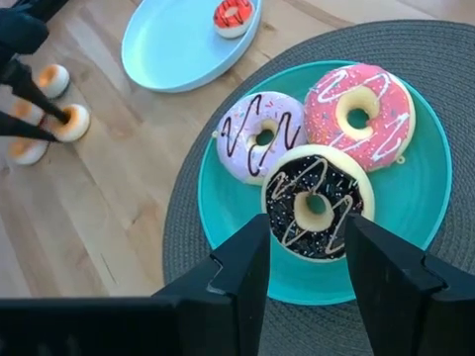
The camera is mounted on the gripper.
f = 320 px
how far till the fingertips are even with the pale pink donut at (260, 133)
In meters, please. ~0.18m
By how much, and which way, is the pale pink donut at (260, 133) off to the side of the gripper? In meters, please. left by 0.03m
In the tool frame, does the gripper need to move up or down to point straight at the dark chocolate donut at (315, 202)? down
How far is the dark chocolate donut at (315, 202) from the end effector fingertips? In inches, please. ~5in
